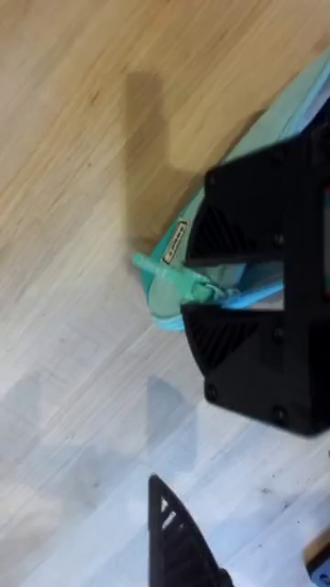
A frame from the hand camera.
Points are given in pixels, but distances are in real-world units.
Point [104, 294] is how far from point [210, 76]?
about 7.5 inches
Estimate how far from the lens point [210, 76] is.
about 10.2 inches
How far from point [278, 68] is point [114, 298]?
about 8.8 inches
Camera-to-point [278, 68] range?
about 10.2 inches
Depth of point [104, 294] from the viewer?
about 11.3 inches
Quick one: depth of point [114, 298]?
about 11.3 inches
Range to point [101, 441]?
about 12.1 inches
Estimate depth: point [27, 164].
about 10.6 inches
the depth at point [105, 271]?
about 11.2 inches
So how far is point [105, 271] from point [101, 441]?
about 6.2 inches
